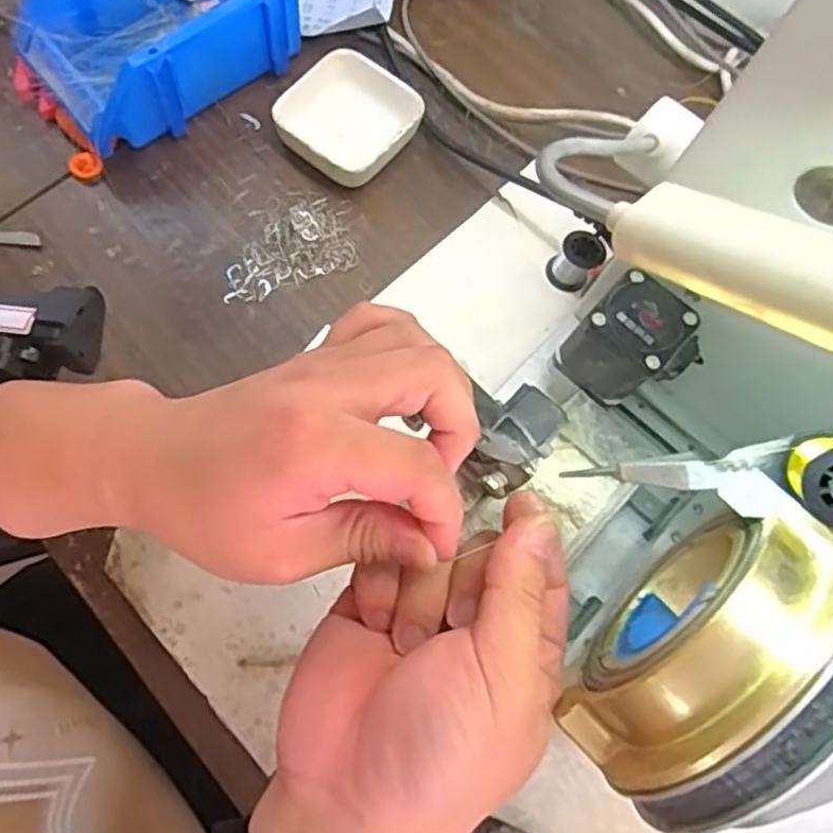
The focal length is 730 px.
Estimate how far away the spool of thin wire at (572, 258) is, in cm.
46.1
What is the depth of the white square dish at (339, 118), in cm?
50.7
